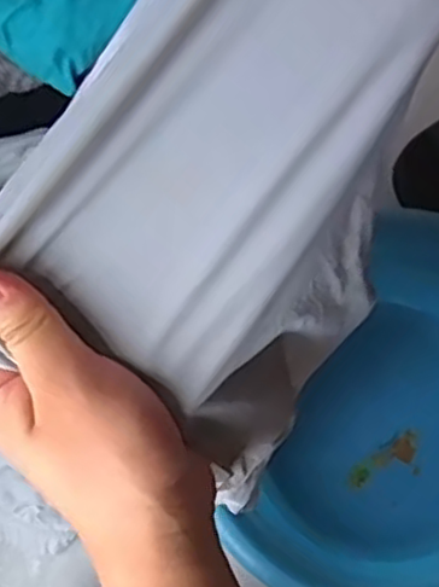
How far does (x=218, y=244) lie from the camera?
0.947 feet

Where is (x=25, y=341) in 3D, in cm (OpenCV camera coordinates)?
(-6.4, 1.7, 26.8)

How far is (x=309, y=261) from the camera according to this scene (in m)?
0.303

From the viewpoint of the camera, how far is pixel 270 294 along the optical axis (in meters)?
0.291

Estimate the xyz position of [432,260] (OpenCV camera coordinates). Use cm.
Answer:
(21.5, -3.2, 78.5)

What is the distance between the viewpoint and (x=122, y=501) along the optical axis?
10.41 inches

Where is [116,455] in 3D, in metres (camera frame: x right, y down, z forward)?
(-0.034, 0.054, 0.261)

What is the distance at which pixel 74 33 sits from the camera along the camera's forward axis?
811 mm

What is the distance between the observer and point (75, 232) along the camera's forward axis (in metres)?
0.285

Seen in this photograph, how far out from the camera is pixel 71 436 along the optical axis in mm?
262

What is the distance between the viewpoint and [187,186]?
0.942 feet

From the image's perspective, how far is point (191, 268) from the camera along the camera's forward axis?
0.946 ft
